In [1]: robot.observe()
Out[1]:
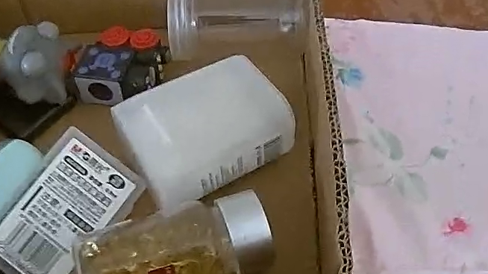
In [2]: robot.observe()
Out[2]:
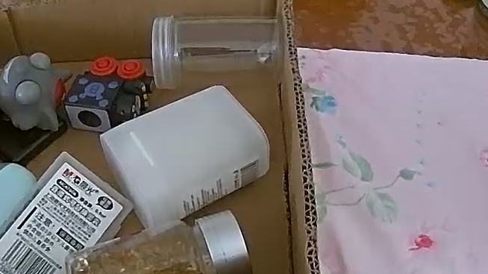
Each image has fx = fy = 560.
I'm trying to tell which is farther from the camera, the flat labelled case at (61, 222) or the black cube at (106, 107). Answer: the black cube
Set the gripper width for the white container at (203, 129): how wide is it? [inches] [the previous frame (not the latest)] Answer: 3.4 inches
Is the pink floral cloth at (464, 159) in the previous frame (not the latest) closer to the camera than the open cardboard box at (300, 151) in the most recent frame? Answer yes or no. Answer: no
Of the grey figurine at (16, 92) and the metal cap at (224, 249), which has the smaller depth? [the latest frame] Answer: the metal cap
